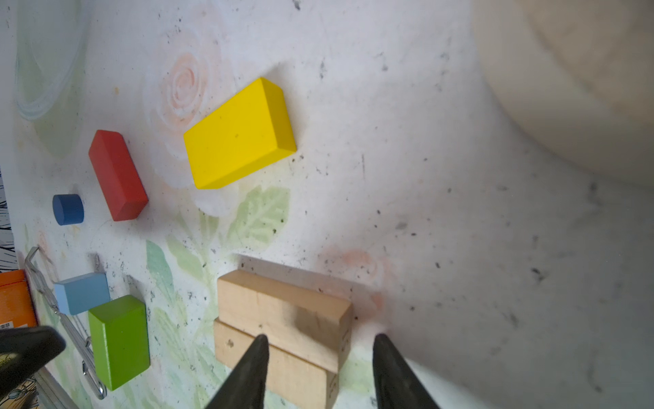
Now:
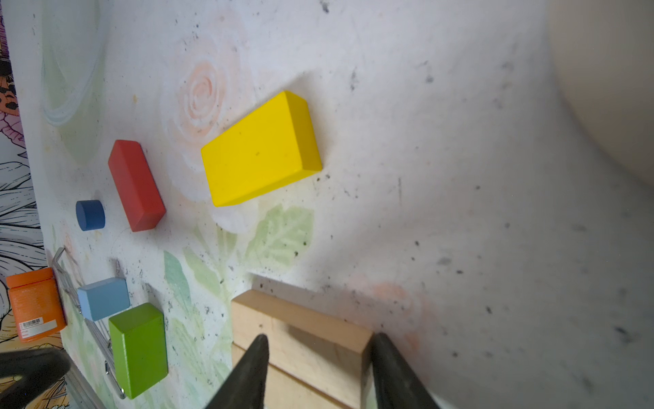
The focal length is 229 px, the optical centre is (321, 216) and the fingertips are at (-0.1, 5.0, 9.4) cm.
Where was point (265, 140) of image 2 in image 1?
[243, 123]
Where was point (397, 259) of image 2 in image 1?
[363, 227]
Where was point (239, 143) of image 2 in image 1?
[219, 127]
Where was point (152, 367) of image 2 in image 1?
[133, 357]
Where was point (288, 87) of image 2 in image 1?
[264, 75]
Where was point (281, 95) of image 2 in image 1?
[257, 81]
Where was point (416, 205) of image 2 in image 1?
[376, 178]
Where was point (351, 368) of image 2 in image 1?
[330, 334]
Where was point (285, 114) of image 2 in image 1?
[262, 99]
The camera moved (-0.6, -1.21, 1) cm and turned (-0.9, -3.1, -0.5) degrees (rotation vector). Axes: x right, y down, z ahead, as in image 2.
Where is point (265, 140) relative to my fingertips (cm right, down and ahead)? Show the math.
Same point in image 1: (243, 123)
Lens distortion: small
Corrected for the turn = (243, 123) rotated by (0.9, 3.1, 0.5) degrees = (257, 120)
Shift in y = 120 - 140 = -20 px
Pixels from centre = 120 - 216 = -96 px
Depth = (focal length × move down - pixels from centre × move ahead) / shift = (229 × (-1.21) - (-96) × 1) / (-20) = (-277.09 - (-96)) / (-20) = -181.09 / (-20) = 9.1 cm
Right of the camera ≈ -2.2 cm
Down from the camera ≈ -2.8 cm
Offset = (right, down, depth) - fingertips = (-2.2, -2.8, 9.1) - (-0.1, 5.0, 9.4) = (-2.1, -7.8, -0.3) cm
Would closing now pinch that exact spot? no
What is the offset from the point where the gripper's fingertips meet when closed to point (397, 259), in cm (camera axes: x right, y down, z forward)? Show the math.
Same point in image 1: (363, 227)
Lens distortion: small
Corrected for the turn = (363, 227) rotated by (0.9, 3.1, 0.5) degrees = (376, 224)
Shift in y = 224 - 259 = -35 px
Pixels from centre = 224 - 216 = 8 px
Depth = (focal length × move down - pixels from centre × move ahead) / shift = (229 × (-1.21) - 8 × 1) / (-35) = (-277.09 - 8) / (-35) = -285.09 / (-35) = 8.1 cm
Right of the camera = (x - centre x) × depth / focal length = (397 - 321) × 8.1 / 229 = 2.7 cm
Down from the camera = (y - centre y) × depth / focal length = (259 - 216) × 8.1 / 229 = 1.5 cm
Offset = (right, down, depth) - fingertips = (2.7, 1.5, 8.1) - (-0.1, 5.0, 9.4) = (2.8, -3.5, -1.3) cm
Would closing now pinch that exact spot? no
